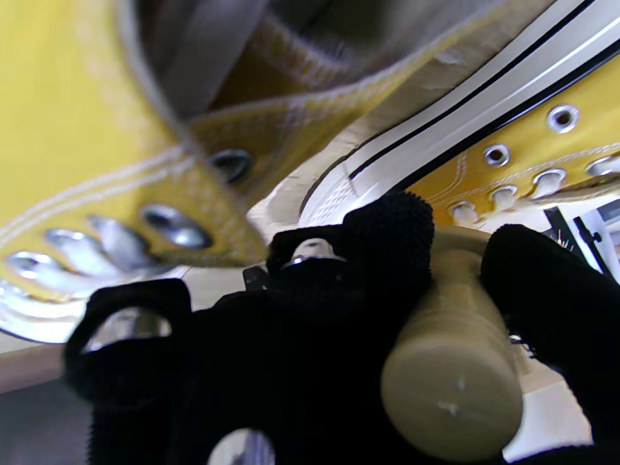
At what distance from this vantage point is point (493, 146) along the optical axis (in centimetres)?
13.2

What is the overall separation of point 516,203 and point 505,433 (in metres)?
0.11

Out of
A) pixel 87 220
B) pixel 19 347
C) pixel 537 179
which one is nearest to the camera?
pixel 87 220

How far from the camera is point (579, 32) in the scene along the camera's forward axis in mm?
112

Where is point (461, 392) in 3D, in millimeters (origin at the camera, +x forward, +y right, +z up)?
(72, 31, -33)

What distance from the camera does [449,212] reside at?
0.520 ft

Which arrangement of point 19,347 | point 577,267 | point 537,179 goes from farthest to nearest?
point 19,347 → point 537,179 → point 577,267

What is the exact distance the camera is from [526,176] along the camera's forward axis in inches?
5.40

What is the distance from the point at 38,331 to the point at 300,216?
0.453ft

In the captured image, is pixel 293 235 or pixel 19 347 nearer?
pixel 293 235

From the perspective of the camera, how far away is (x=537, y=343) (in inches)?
3.64

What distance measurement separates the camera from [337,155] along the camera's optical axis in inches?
6.83

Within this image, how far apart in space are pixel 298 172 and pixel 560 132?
10.7 cm

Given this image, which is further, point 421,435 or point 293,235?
point 293,235

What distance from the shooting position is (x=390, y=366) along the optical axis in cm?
7.8

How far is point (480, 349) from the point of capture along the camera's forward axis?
0.240ft

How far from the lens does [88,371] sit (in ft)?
0.23

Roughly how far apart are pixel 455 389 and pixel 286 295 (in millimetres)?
40

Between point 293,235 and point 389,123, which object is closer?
point 293,235

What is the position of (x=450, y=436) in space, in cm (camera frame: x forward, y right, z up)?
(7.3, 2.9, -4.2)

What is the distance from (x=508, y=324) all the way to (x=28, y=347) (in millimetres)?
409

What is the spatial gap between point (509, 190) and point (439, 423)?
107 mm

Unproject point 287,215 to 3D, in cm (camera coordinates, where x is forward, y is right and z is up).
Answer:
(21.8, -1.4, 1.1)
